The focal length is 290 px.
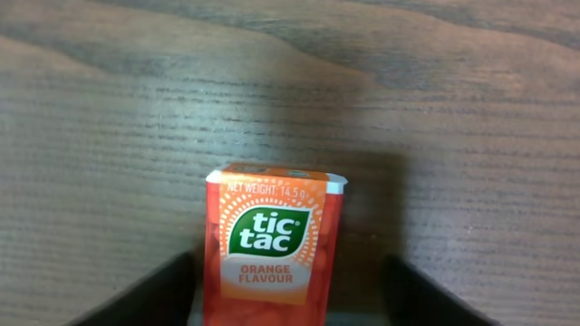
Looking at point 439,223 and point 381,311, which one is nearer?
point 381,311

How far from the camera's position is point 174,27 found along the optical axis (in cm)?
9.1

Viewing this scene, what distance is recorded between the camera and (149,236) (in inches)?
3.92

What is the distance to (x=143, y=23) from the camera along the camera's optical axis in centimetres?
9.1

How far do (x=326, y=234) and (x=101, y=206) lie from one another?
0.249 ft

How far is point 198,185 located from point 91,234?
0.041 meters

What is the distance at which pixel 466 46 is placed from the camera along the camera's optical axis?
3.53 inches

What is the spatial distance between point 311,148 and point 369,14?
4.5 cm

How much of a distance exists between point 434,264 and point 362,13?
0.085 metres

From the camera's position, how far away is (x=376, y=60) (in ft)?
0.298

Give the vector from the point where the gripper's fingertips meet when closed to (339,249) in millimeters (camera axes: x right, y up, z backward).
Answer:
(19, 7, -2)

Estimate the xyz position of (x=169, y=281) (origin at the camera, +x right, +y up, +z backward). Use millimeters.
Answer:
(-30, -31, -77)

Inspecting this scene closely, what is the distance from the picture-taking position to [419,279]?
0.076 m

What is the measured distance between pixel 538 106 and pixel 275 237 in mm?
92

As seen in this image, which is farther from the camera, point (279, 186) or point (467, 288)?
point (467, 288)

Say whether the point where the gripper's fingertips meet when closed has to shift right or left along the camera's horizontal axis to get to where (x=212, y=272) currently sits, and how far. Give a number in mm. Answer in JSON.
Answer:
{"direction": "left", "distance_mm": 20}

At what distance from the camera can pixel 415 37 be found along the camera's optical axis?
90mm

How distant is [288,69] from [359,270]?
0.231 ft

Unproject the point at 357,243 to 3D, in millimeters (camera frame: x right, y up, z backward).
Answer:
(25, -27, -98)

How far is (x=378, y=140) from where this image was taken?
94 mm

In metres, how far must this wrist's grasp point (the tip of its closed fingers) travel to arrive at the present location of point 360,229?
0.029

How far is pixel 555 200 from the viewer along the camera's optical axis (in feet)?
0.311

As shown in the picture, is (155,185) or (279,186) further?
(155,185)

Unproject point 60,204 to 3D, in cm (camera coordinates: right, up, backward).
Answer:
(-7.6, -1.4, -9.9)
